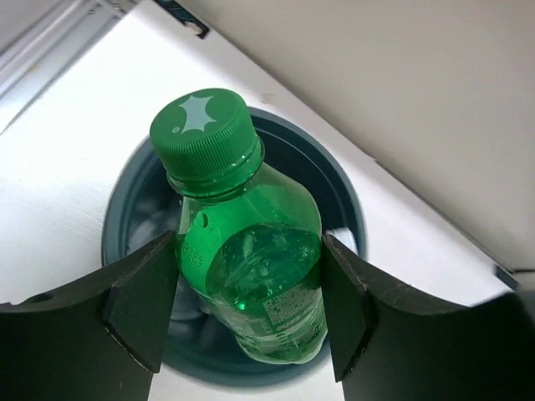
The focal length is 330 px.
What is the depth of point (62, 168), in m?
0.433
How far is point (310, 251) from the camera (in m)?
0.123
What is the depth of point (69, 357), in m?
0.064
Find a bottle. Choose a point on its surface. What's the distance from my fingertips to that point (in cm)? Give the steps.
Where the fingertips would meet: at (249, 240), depth ≈ 14.9 cm
Bottle: at (247, 250), depth ≈ 11.3 cm
Ahead = object depth - fingertip depth = 11.3 - 14.9 = -3.6 cm
Right of the fingertips ≈ 0.1 cm
Down from the fingertips ≈ -0.1 cm
Total distance = sqrt(ahead^2 + right^2 + down^2) = sqrt((-3.6)^2 + 0.1^2 + (-0.1)^2) = 3.6 cm
